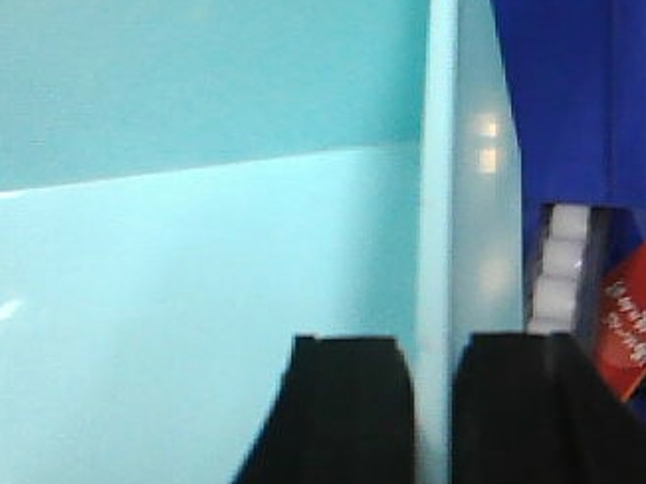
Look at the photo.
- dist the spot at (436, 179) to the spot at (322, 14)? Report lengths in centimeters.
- Roughly 10.5 cm.
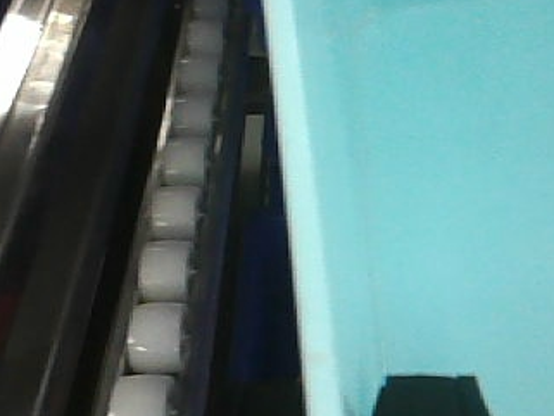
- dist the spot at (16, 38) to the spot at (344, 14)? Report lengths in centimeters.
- Roughly 34.4 cm.
